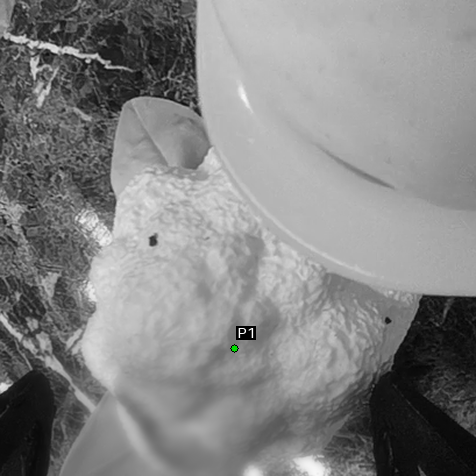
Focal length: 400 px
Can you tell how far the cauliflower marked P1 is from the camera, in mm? It's roughly 90 millimetres from the lens.
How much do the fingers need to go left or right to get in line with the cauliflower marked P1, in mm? 5 millimetres right or so.
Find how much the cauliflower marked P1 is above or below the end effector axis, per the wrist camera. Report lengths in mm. Just 16 millimetres up.
